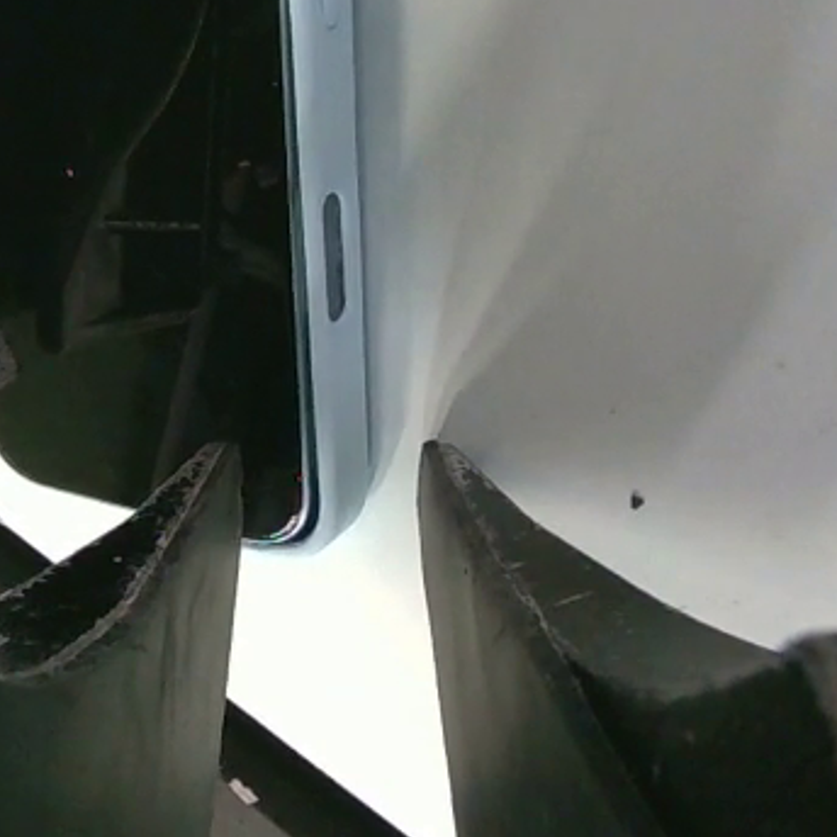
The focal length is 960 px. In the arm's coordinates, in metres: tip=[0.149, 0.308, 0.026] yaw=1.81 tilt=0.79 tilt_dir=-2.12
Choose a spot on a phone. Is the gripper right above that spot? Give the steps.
Phone: pixel (144, 125)
Where the gripper would land: (321, 449)
Error right in the picture: about -0.028 m
Error up in the picture: about 0.049 m
Picture right, in the arm's axes = (cos(yaw), sin(yaw)) = (cos(1.81), sin(1.81)) = (-0.237, 0.972)
Picture up, in the arm's axes = (-sin(yaw), cos(yaw)) = (-0.972, -0.237)
Move = error right * picture right + error up * picture up = -0.028 * (-0.237, 0.972) + 0.049 * (-0.972, -0.237) = (-0.041, -0.039) m
Goal = tip + move = (0.149, 0.308) + (-0.041, -0.039) = (0.108, 0.269) m
Distance to move = sqrt((-0.041)^2 + (-0.039)^2) = 0.057 m
Lined up (within 0.02 m)? 0.057 >= 0.02, so no
